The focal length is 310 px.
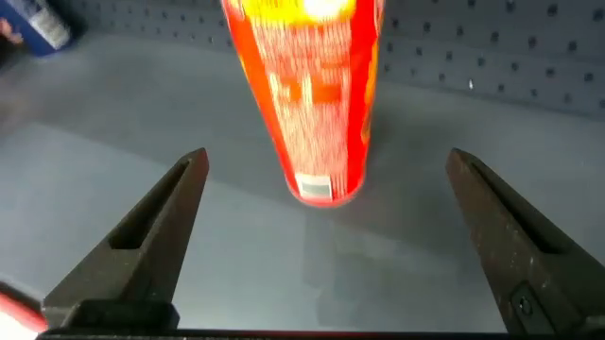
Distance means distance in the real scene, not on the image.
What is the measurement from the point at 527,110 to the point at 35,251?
42.4 centimetres

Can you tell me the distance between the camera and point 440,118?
275mm

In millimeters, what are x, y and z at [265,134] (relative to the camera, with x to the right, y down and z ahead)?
(-33, -32, 287)

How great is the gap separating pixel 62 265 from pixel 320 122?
23.2cm

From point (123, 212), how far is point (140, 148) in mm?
64

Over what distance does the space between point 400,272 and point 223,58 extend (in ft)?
0.925

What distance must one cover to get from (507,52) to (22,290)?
0.406 m

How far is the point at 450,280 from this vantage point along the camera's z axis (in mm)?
209

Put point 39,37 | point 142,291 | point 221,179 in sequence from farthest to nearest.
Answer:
point 39,37 > point 221,179 > point 142,291

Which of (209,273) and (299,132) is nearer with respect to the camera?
(299,132)

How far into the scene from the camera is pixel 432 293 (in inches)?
8.11

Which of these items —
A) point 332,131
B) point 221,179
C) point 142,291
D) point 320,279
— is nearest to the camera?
point 142,291

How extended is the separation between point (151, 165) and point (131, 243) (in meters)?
0.220

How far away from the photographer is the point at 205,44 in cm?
34.8

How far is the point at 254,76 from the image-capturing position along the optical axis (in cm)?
13.8

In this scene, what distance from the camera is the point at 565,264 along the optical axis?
0.072 meters

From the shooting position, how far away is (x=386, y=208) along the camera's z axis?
23.8 cm

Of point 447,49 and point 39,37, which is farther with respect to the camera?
point 39,37

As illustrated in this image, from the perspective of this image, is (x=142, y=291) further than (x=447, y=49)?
No

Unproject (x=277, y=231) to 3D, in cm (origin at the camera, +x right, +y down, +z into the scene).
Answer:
(-1.8, 4.7, 23.7)

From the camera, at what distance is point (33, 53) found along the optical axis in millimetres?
373

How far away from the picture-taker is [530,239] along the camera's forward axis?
0.082m

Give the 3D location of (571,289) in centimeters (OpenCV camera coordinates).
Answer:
(5.7, 2.5, 6.6)
